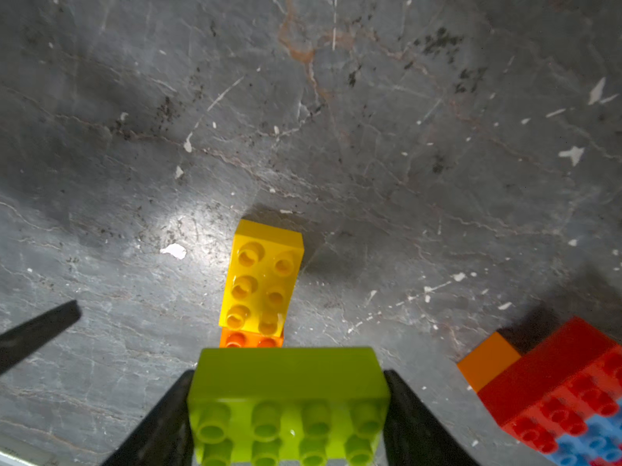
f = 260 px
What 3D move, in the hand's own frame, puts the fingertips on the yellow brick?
0.015 m left; 0.016 m up; 0.037 m forward
